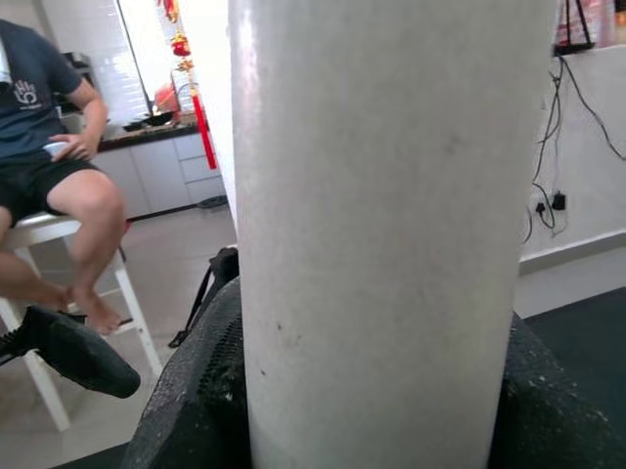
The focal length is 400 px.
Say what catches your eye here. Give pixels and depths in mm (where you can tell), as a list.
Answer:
- white stool (42, 384)
- leg (382, 234): 51 mm
- person (50, 146)

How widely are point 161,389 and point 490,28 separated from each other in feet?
0.215

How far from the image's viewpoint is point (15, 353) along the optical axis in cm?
22.6

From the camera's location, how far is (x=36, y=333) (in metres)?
0.221

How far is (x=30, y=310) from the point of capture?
230 mm

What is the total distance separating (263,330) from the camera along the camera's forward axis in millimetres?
54

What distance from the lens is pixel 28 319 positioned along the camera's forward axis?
228mm

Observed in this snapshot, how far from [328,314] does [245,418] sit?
0.077 feet

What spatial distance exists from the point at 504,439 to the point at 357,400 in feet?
0.085

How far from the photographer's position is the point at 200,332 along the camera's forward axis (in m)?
0.069

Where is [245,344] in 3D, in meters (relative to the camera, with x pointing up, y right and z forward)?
(-0.016, -0.009, 0.058)

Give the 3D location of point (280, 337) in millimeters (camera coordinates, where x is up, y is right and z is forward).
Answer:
(-13, -4, 53)

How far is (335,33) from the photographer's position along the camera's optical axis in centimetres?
4.5

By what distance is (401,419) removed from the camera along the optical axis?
53 mm
